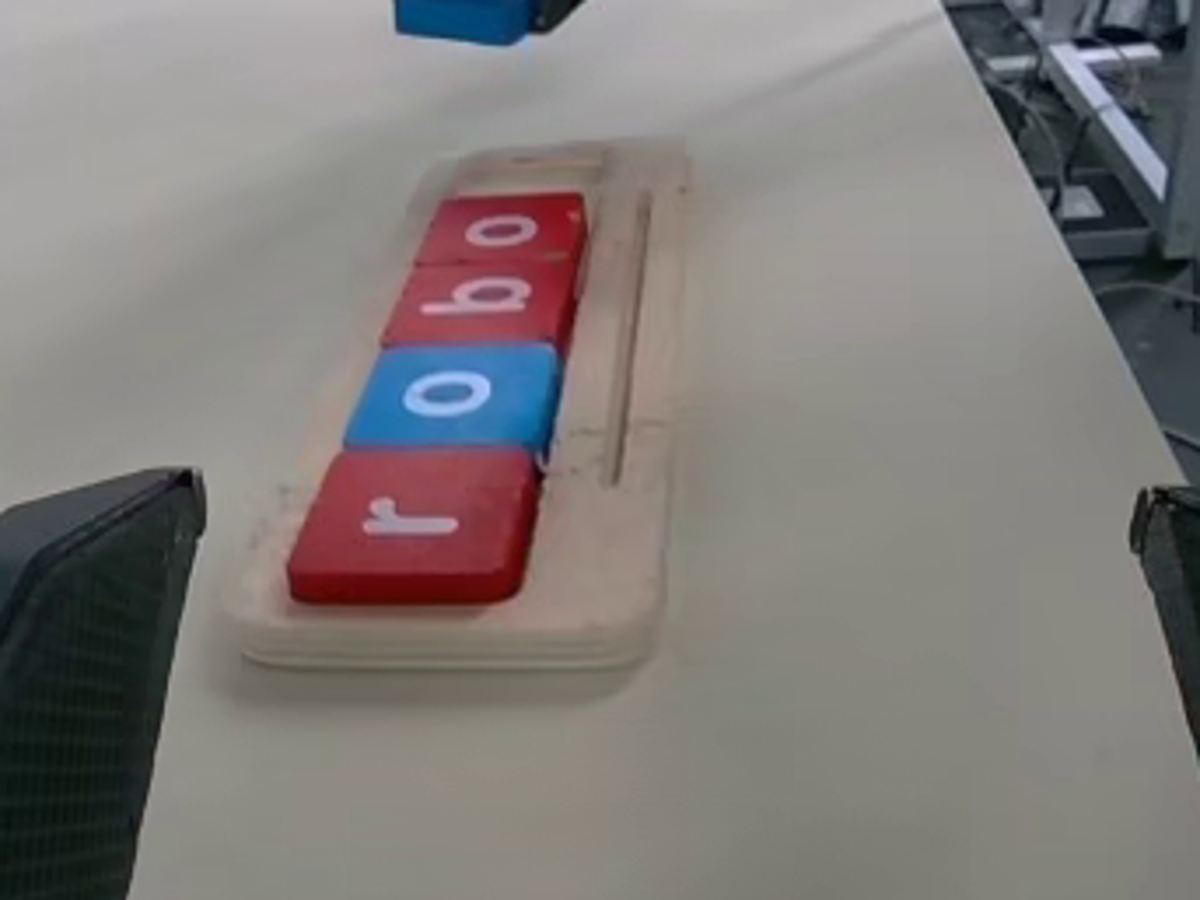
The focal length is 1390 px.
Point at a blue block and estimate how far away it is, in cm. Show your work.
Position in the image: (474, 1)
Edge pixels: (393, 5), (533, 5)
Size in the image = 533 − 393 = 140 px
True size ≈ 3.5 cm
Depth = focal length × true size ÷ size in the image = 1390 × 3.5 ÷ 140 = 34.8 cm
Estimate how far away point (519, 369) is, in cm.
22.2
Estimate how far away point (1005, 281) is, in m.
0.266
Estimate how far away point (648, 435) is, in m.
0.209
